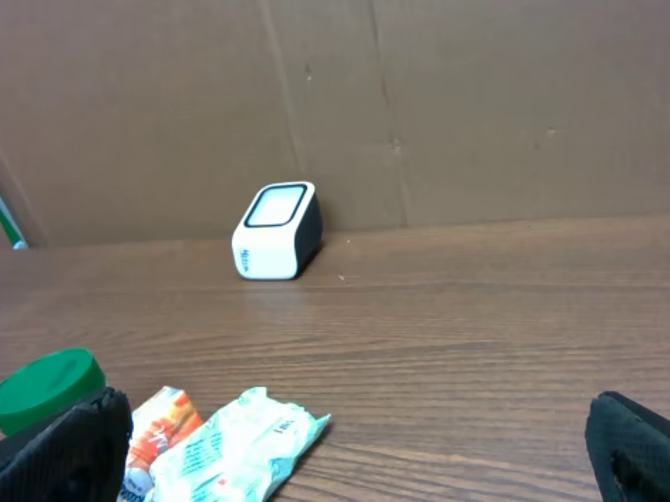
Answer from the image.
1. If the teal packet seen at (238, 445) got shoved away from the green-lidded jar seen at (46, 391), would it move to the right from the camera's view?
Yes
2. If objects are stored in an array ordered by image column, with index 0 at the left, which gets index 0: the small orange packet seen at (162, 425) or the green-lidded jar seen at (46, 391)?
The green-lidded jar
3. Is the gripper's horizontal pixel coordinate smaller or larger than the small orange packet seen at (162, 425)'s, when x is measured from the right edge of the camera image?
Smaller
